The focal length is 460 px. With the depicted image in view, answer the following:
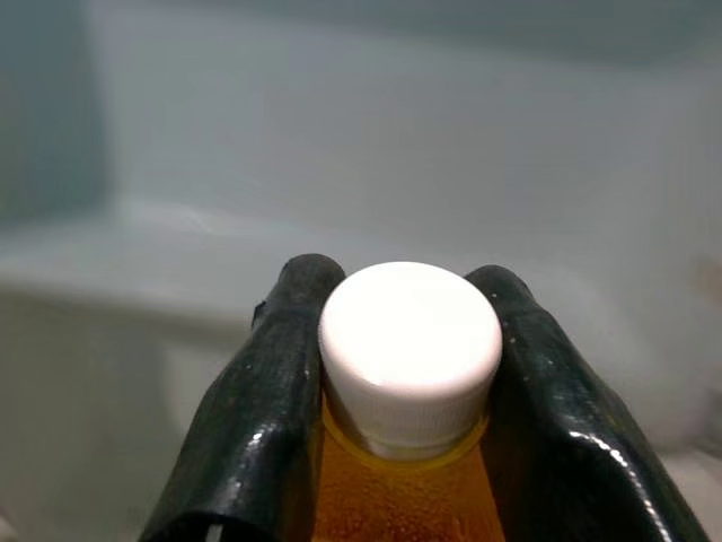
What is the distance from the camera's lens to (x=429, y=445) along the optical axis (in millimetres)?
68

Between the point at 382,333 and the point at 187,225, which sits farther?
the point at 187,225

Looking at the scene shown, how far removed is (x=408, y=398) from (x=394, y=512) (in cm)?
2.9

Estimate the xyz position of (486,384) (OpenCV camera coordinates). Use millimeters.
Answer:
(19, 17, 66)

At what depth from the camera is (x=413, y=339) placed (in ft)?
0.216

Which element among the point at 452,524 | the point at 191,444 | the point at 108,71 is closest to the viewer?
the point at 191,444

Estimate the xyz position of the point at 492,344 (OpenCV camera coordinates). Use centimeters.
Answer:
(2.0, 1.1, 6.7)

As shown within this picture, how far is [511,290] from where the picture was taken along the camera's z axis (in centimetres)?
7.9

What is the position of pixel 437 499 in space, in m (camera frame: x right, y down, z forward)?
(0.013, 0.039, 0.076)

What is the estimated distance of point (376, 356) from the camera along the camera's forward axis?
0.063 meters

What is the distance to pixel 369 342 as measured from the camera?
0.214 ft

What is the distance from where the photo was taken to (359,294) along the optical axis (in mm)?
73

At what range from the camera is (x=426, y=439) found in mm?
67

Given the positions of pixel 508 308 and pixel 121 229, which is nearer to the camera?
pixel 508 308

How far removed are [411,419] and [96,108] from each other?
0.249m

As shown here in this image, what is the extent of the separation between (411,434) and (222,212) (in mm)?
208

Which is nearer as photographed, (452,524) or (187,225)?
(452,524)

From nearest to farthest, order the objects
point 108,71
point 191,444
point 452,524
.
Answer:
1. point 191,444
2. point 452,524
3. point 108,71

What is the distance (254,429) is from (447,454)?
0.033 m

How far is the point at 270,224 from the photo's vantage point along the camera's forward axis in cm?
24.9

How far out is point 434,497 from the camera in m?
0.076

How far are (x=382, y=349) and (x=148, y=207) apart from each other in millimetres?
224

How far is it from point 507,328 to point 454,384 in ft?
0.048
